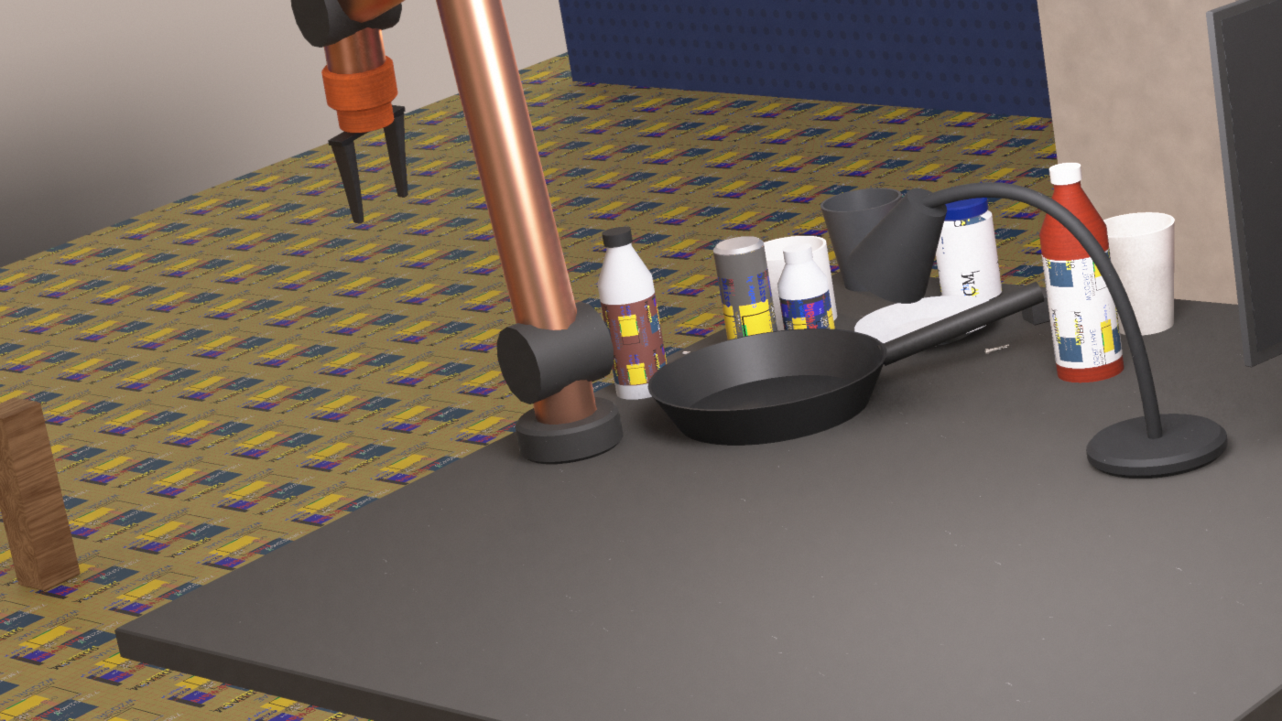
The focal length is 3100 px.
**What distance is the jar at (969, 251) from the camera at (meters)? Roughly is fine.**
approximately 3.3m

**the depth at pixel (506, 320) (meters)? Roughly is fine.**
approximately 6.6m

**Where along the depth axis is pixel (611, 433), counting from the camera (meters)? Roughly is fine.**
approximately 3.0m

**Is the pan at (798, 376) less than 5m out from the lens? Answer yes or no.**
yes

